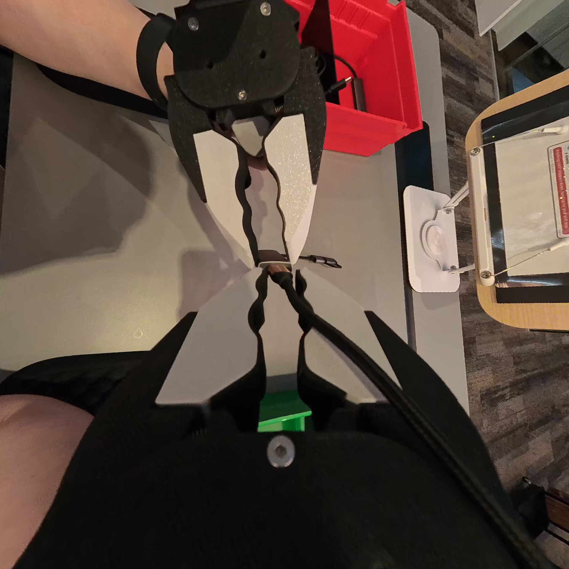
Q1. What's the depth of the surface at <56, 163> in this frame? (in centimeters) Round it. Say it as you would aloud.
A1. twenty-seven centimetres

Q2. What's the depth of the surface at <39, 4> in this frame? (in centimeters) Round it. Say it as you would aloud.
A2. eighteen centimetres

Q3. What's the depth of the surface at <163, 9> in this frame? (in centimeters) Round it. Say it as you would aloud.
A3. thirty-two centimetres

